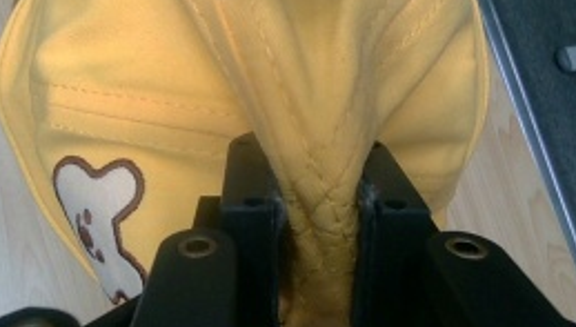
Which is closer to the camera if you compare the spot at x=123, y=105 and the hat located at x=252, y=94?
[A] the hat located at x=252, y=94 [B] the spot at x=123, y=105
A
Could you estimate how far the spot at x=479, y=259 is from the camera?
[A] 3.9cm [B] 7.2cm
B
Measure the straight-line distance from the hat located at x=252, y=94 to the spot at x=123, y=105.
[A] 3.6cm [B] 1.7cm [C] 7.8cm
A
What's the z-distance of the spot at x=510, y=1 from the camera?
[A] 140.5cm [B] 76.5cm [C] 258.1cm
A
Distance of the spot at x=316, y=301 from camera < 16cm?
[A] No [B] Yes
B
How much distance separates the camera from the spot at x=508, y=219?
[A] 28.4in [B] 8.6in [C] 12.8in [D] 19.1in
D
